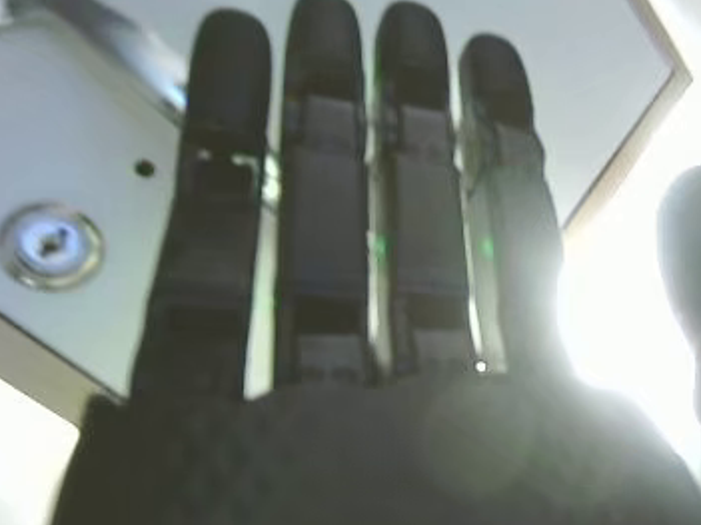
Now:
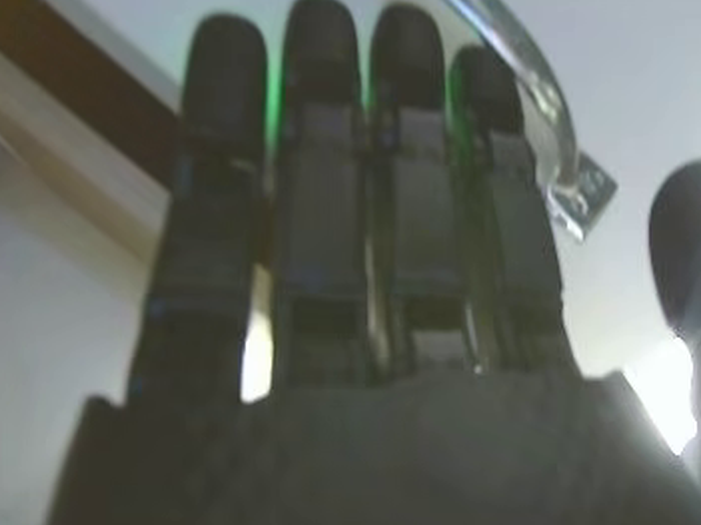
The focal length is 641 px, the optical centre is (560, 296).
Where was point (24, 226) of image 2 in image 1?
out of view
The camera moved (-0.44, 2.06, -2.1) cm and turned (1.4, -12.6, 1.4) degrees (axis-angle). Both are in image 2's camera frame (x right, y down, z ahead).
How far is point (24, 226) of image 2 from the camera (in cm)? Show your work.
Same point in image 1: out of view, so can't triangulate
Depth by eye ≈ 34.7 cm
